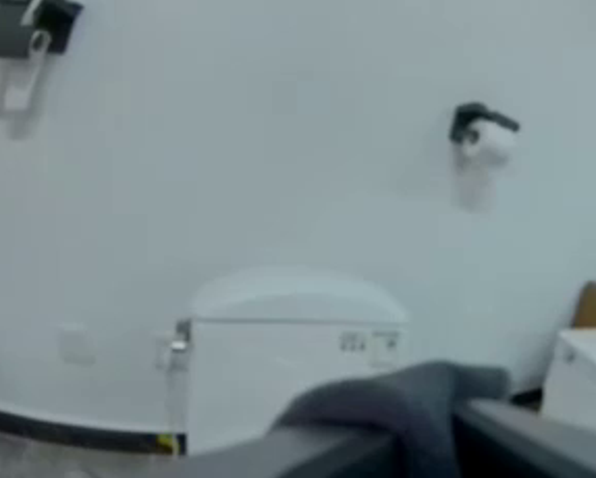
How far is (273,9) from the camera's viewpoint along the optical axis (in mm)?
644

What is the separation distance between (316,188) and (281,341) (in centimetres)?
37.7

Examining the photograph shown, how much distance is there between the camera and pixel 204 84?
67.2cm

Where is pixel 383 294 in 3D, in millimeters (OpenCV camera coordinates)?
(154, 104, 568)

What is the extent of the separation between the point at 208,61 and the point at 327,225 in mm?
449

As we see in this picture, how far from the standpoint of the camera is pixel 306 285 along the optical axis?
52.2cm

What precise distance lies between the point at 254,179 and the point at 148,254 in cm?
28.9

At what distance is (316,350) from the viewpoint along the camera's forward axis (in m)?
0.51

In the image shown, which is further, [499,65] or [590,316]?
[590,316]

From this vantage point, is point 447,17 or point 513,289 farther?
point 513,289

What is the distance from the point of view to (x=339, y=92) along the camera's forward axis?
699mm

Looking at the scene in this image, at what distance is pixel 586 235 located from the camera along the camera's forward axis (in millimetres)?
883

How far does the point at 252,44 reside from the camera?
2.165ft

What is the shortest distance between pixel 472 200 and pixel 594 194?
2.130 ft

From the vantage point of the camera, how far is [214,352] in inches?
18.96

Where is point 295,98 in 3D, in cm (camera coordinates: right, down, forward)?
(-1.8, -31.0, 69.5)

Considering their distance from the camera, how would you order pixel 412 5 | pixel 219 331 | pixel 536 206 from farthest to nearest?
pixel 536 206
pixel 412 5
pixel 219 331

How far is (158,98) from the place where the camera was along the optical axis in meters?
0.67

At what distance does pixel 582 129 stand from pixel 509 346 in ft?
2.91

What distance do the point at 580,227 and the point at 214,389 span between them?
129.0cm

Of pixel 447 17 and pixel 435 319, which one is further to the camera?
pixel 435 319

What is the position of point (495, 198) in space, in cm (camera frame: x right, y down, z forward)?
(57.3, -13.0, 79.8)

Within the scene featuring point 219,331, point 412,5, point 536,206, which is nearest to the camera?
point 219,331
